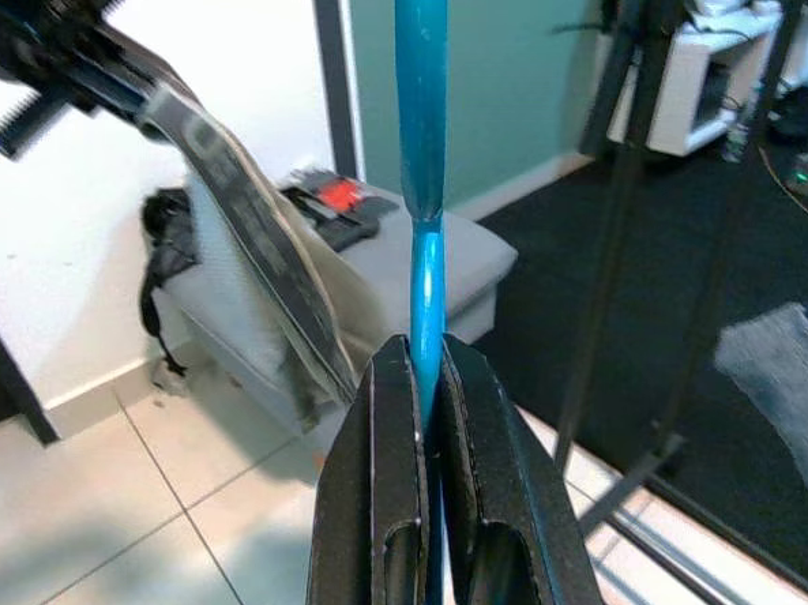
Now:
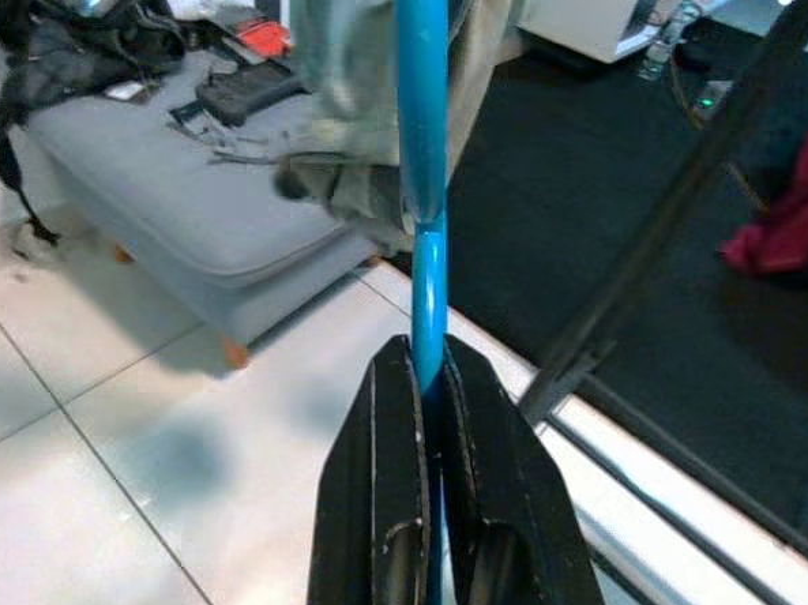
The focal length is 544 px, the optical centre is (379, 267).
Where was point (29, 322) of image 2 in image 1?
[165, 440]
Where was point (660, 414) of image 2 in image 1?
[753, 518]
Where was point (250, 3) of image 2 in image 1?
[330, 168]
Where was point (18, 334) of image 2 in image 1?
[157, 450]
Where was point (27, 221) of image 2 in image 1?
[164, 359]
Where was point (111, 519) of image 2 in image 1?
out of view
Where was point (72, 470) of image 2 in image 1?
[192, 567]
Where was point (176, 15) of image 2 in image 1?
[272, 187]
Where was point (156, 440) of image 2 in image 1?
[257, 542]
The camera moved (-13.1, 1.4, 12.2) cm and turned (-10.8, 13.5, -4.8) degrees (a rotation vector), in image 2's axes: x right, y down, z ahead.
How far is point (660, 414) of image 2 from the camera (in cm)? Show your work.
In image 1: (753, 518)
Lens distortion: small
With the camera's turn undone = (753, 518) rotated by (10.8, -13.5, 4.8) degrees = (558, 402)
Parallax in x = 558 - 660 = -102 px
Pixels from centre = 558 - 379 = 179 px
Depth = (focal length * move right - pixels from centre * move ahead) / parallax = (544 * (-13.1) - 179 * 12.2) / (-102) = (-7126.4 - 2183.8) / (-102) = -9310.2 / (-102) = 91.3 cm
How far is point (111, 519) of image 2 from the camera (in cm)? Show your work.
In image 1: out of view, so can't triangulate
Depth: about 72.4 cm
